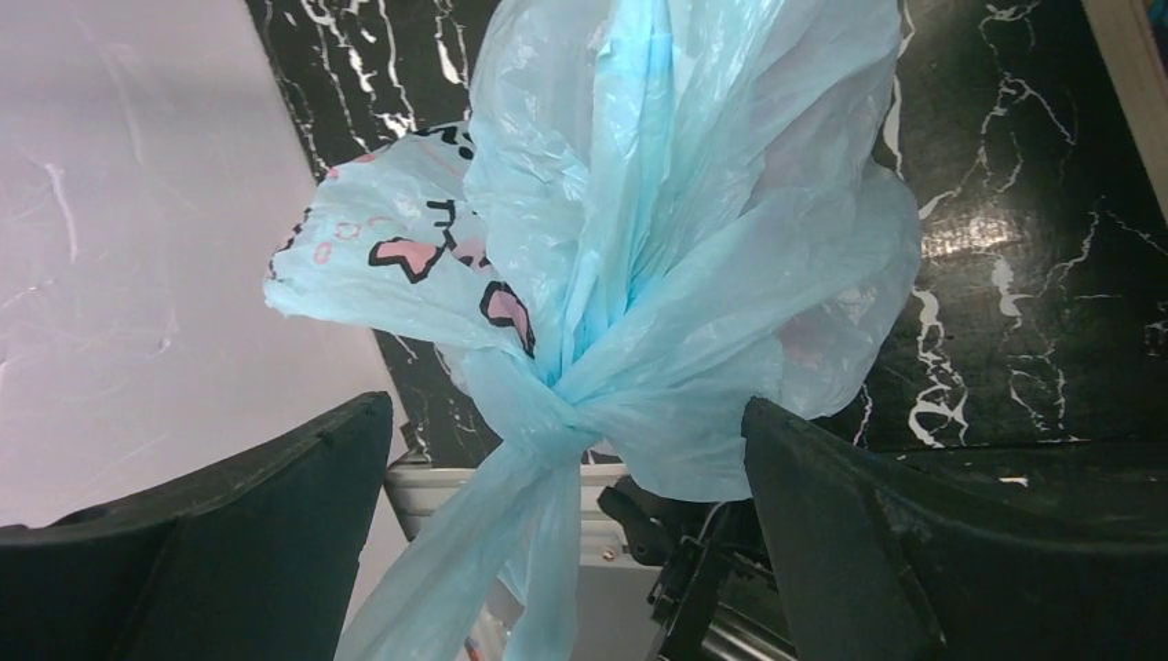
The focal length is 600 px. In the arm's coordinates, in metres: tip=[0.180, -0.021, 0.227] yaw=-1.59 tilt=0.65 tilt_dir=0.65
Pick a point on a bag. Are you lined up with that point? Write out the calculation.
Bag: at (642, 254)
Spot straight below the gripper: (563, 407)
Offset right in the image ≈ 0.010 m
Offset up in the image ≈ 0.035 m
Image right, in the arm's axes = (cos(yaw), sin(yaw)) = (cos(-1.59), sin(-1.59)) = (-0.019, -1.000)
Image up, in the arm's axes = (-sin(yaw), cos(yaw)) = (1.000, -0.019)
Move = offset right · image right + offset up · image up = 0.010 · (-0.019, -1.000) + 0.035 · (1.000, -0.019) = (0.035, -0.011) m
Goal = tip + move = (0.180, -0.021) + (0.035, -0.011) = (0.215, -0.032) m
Distance to move = √(0.035² + (-0.011)²) = 0.037 m
Lined up (within 0.02 m)? 0.037 ≥ 0.02, so no
